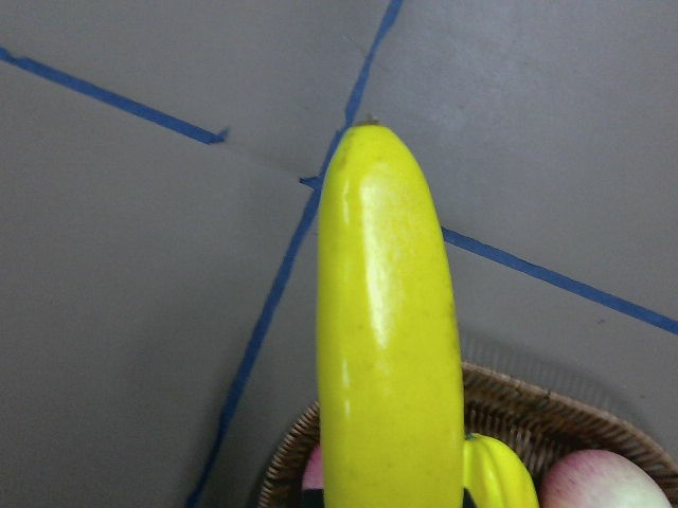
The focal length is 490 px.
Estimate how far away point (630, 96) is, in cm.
39.6
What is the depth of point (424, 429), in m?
0.12
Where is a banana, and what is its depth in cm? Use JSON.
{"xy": [389, 362], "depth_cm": 12.3}
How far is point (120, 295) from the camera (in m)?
0.38
